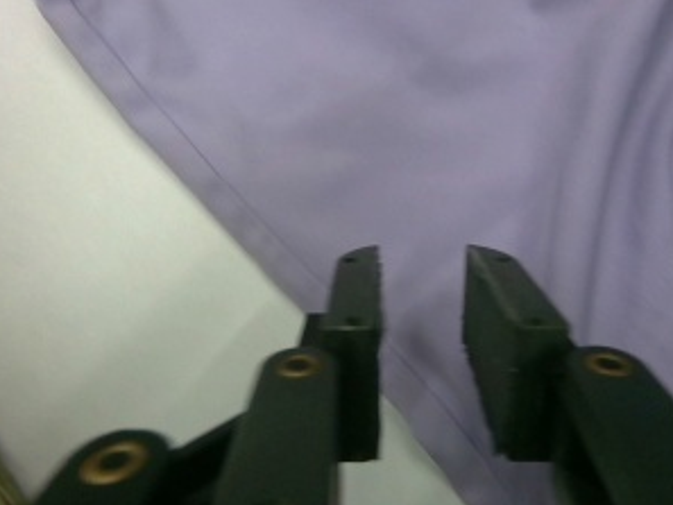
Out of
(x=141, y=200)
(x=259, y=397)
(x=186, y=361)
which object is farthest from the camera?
(x=141, y=200)

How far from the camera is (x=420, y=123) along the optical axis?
0.157 metres

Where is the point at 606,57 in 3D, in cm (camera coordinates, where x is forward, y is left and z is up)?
(15.3, -8.8, 6.4)

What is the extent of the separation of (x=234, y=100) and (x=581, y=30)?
0.120 metres

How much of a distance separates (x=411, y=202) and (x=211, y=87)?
0.277 ft

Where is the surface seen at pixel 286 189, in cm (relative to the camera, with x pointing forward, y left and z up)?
(15.8, 1.5, 2.0)

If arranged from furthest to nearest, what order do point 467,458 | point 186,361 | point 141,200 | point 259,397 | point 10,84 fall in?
point 10,84, point 141,200, point 186,361, point 467,458, point 259,397

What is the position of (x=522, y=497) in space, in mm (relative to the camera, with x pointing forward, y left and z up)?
(115, -45, -60)

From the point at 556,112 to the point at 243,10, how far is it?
0.395 ft

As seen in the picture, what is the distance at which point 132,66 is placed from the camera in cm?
18.7

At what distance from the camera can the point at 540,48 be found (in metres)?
0.159

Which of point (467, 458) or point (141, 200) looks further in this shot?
point (141, 200)

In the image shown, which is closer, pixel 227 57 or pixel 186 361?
pixel 186 361

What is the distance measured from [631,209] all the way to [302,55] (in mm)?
120

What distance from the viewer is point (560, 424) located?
73mm

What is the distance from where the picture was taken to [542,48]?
15.9 centimetres

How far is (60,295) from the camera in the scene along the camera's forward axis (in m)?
0.160

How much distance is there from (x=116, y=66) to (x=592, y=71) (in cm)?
16.8

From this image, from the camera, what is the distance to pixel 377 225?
14.8 cm

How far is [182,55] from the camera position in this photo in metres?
0.185

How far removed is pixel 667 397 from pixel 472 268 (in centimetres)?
4.5

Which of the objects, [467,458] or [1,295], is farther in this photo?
[1,295]

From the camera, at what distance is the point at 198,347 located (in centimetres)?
14.5
